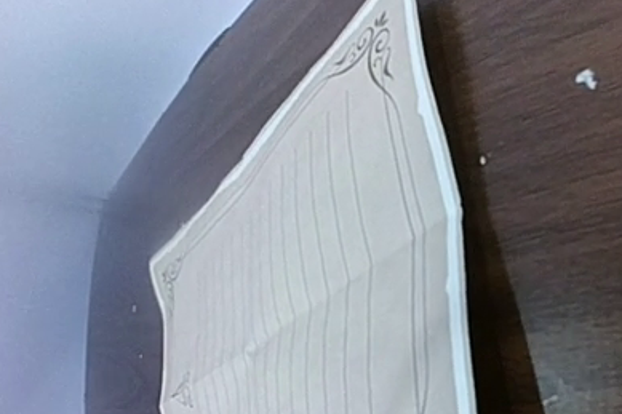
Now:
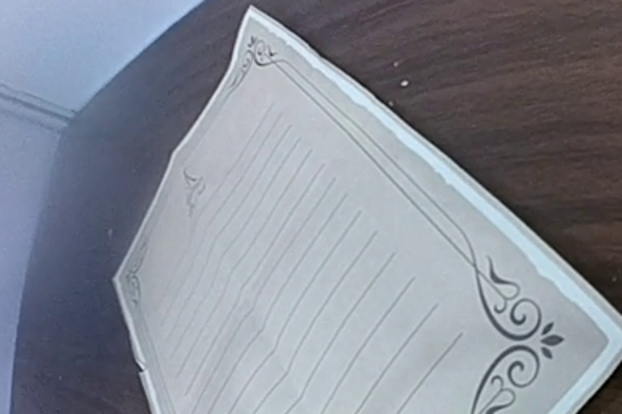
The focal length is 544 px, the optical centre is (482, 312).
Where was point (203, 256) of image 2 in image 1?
[187, 328]
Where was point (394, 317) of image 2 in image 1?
[286, 375]
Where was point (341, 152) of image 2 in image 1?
[254, 234]
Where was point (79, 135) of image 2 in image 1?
[112, 218]
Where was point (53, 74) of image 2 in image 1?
[82, 166]
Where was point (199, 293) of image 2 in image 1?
[187, 360]
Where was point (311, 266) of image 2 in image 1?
[242, 334]
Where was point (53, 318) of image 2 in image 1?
[107, 386]
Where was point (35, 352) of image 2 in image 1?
out of view
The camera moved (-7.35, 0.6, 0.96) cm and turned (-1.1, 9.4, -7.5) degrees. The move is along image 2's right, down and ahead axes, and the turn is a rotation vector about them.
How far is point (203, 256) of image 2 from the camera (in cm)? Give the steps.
Same point in image 1: (187, 328)
Lens distortion: too large to triangulate
Estimated depth ≈ 22.9 cm
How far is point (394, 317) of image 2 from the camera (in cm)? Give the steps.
Same point in image 1: (286, 375)
Lens distortion: too large to triangulate
Estimated depth ≈ 15.8 cm
